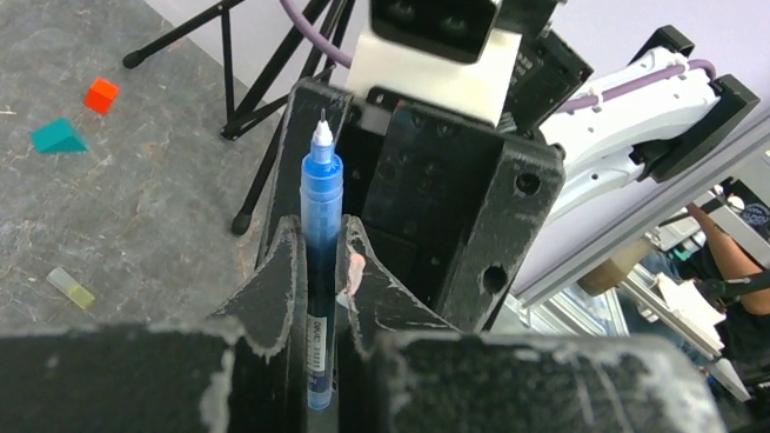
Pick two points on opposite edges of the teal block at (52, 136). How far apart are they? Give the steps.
Physical size ~ 4.4 cm
Edges: (32, 137), (79, 135)
Size in pixels = sqrt((79 - 32)**2 + (137 - 135)**2) = 47 px
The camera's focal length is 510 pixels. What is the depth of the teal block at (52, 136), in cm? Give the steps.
Depth = focal length * physical size / size in pixels = 510 * 4.4 / 47 = 47.7 cm
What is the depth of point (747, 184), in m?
0.819
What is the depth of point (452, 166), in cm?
18.1
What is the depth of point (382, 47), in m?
0.193
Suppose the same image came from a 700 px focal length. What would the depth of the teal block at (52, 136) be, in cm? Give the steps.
Depth = focal length * physical size / size in pixels = 700 * 4.4 / 47 = 65.5 cm
